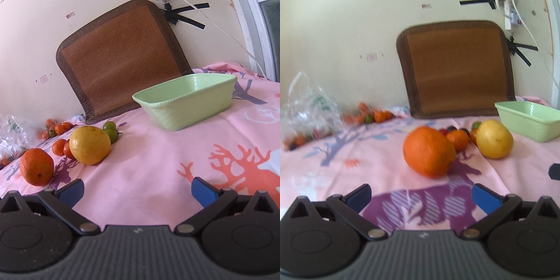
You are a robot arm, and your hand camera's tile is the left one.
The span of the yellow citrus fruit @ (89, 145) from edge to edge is 63 mm.
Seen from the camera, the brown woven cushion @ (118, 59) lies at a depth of 478 mm.
